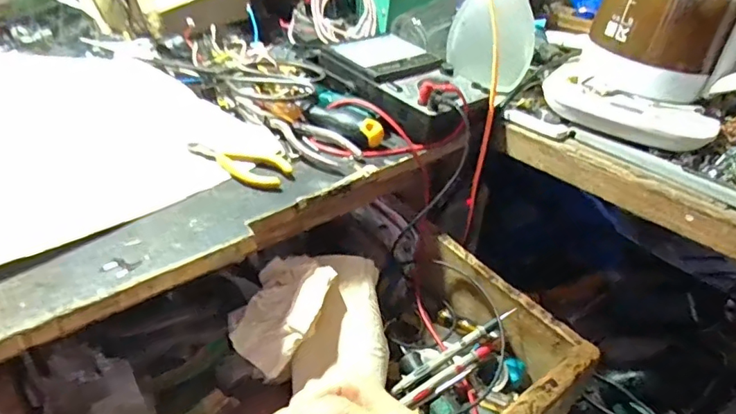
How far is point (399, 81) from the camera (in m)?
0.56
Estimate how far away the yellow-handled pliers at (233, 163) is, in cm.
46.7
